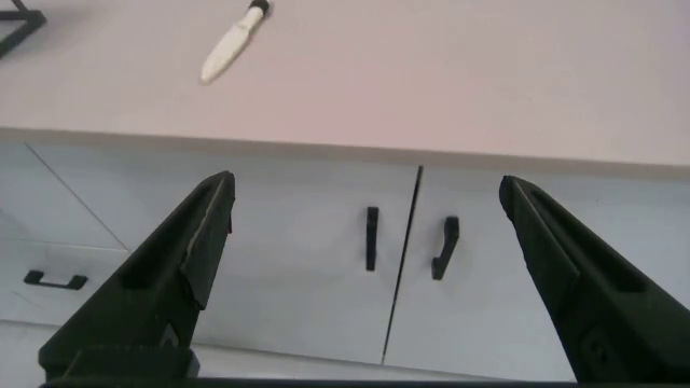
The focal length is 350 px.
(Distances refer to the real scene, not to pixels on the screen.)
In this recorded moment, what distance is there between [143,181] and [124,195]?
0.153 ft

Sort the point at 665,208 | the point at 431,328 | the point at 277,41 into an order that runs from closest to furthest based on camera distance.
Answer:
the point at 665,208 → the point at 277,41 → the point at 431,328

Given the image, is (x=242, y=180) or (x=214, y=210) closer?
(x=214, y=210)

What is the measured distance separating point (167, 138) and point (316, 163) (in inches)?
5.34

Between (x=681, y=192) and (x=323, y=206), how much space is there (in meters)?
0.318

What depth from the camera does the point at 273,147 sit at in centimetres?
30.8

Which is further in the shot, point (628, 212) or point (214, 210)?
point (628, 212)

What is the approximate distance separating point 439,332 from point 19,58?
0.687m

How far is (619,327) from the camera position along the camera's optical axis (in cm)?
7.0

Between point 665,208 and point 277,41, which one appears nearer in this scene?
point 665,208

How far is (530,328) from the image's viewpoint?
0.527 meters

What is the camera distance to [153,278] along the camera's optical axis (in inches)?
3.16

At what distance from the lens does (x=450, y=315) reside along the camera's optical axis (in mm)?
534

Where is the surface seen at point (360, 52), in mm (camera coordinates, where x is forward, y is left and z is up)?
(391, -19, 157)

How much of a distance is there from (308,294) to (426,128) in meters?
0.350

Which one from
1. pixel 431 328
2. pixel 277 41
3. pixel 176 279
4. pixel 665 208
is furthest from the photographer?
pixel 431 328

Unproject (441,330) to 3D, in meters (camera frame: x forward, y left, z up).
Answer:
(0.580, -0.162, -0.227)

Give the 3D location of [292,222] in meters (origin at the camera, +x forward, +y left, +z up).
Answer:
(0.406, 0.058, -0.033)

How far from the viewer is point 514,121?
30.9 cm

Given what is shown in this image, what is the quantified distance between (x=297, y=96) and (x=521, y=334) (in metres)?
0.498

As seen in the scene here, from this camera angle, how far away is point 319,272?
491mm

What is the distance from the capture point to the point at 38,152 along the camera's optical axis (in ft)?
1.152

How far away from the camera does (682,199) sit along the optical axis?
301 mm
